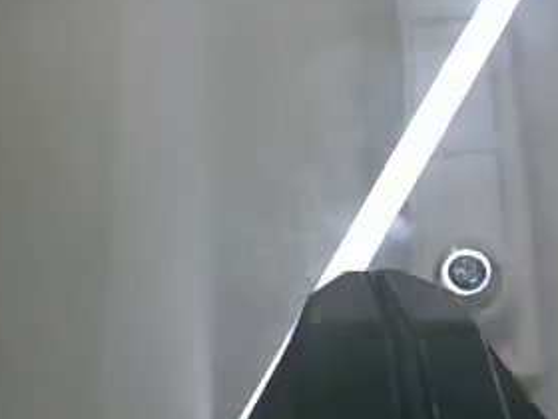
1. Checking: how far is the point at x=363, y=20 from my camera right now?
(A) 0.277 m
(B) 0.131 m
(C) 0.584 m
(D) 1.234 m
B
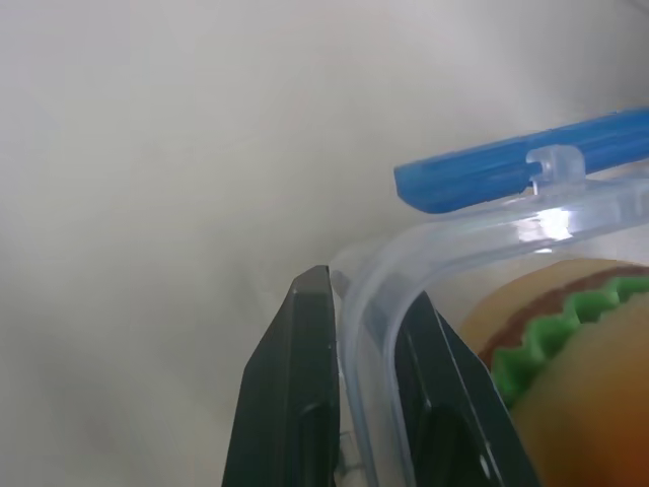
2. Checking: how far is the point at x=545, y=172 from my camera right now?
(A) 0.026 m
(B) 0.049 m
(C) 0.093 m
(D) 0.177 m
C
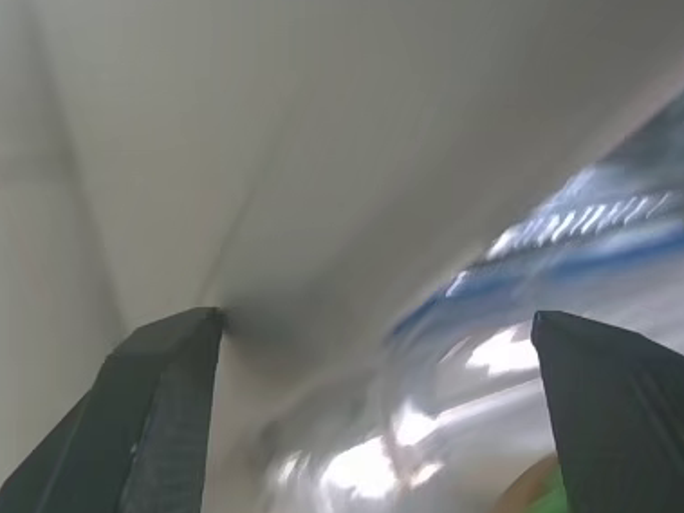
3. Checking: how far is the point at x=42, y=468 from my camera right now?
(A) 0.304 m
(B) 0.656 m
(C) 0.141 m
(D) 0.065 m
D
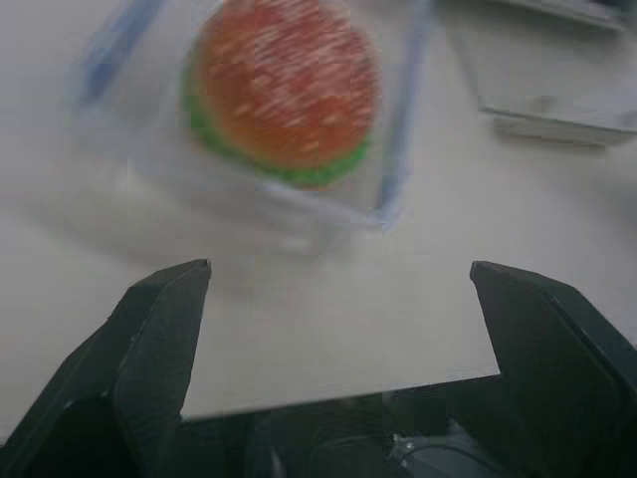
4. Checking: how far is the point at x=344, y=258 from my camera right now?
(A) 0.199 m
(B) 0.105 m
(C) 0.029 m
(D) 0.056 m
A
